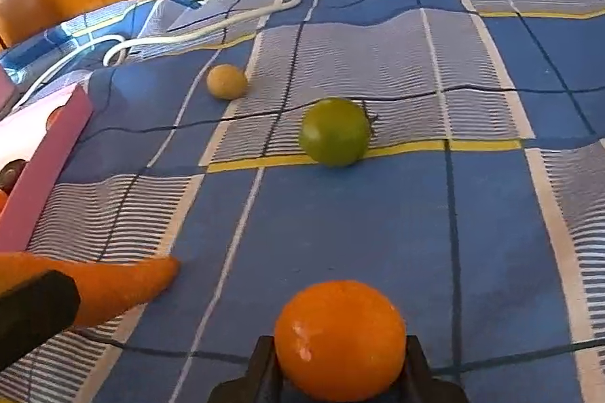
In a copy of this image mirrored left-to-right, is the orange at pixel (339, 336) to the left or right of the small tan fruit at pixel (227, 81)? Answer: left
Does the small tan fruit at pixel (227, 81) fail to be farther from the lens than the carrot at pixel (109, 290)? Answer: no
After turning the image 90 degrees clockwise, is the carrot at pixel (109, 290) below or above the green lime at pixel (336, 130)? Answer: above
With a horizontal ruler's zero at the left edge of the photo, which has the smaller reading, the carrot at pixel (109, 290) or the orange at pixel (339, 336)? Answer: the carrot
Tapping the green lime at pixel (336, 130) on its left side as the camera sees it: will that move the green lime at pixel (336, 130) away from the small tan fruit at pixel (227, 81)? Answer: yes
